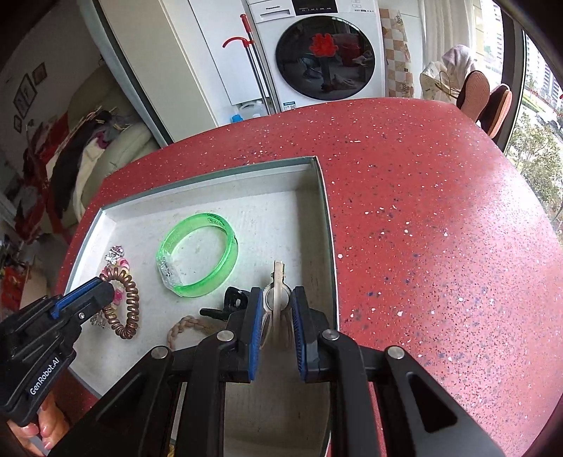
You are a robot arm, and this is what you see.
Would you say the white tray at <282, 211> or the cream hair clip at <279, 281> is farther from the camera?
white tray
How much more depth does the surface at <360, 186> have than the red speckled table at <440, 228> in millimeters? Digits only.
42
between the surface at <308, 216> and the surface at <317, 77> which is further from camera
surface at <317, 77>
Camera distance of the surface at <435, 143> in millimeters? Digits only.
191
